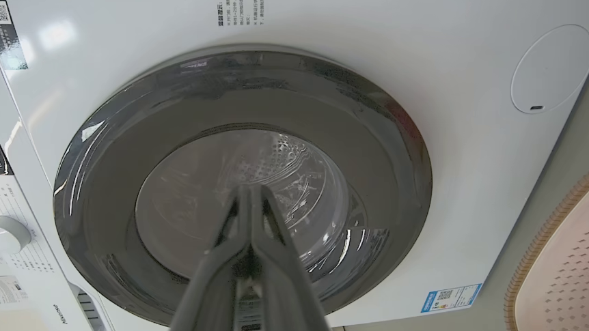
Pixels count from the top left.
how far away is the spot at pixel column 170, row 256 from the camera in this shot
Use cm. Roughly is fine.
about 46 cm

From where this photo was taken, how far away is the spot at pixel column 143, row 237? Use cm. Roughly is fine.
about 42 cm

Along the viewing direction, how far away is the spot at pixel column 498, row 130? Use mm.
about 423 mm

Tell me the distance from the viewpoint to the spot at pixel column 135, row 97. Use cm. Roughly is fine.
about 29 cm

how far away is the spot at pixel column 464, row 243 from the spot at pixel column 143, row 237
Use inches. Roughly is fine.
about 18 in

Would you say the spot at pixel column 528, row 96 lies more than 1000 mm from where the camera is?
no

